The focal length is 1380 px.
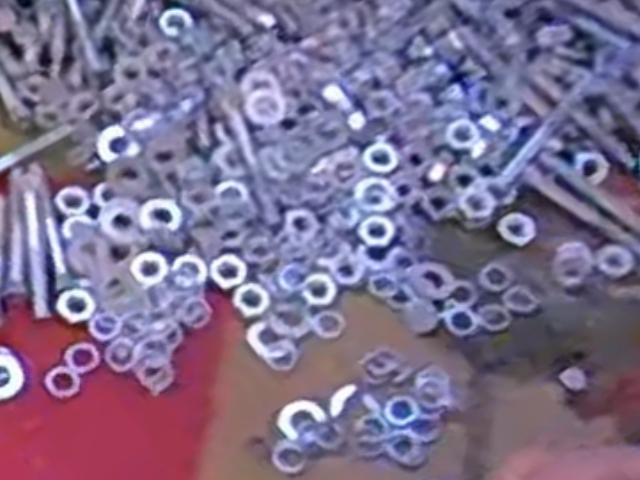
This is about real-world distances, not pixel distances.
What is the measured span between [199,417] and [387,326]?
0.078 metres

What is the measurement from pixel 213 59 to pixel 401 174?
87 mm

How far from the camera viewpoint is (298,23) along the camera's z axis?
21.55 inches

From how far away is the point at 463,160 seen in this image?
535mm

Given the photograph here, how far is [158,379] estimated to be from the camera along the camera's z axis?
0.482m

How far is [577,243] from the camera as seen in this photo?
52.4 cm

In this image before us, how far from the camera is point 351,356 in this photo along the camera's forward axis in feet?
1.646

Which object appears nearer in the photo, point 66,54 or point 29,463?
point 29,463

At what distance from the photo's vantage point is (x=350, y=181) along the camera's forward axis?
1.740 ft

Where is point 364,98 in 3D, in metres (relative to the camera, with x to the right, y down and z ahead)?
(0.017, -0.056, 0.541)

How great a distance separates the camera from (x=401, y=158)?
1.757ft

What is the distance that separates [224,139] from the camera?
530 mm

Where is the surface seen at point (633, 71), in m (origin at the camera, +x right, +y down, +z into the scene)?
(0.122, -0.066, 0.551)

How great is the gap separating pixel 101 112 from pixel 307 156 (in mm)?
82

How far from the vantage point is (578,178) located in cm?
53.7

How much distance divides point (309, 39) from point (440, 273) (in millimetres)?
109

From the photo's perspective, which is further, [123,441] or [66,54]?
[66,54]

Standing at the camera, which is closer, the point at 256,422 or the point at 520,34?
the point at 256,422

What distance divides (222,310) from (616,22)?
19.7 cm

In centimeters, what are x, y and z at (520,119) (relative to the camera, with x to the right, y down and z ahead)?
(7.7, -4.7, 53.9)

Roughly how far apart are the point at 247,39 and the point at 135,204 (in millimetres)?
85
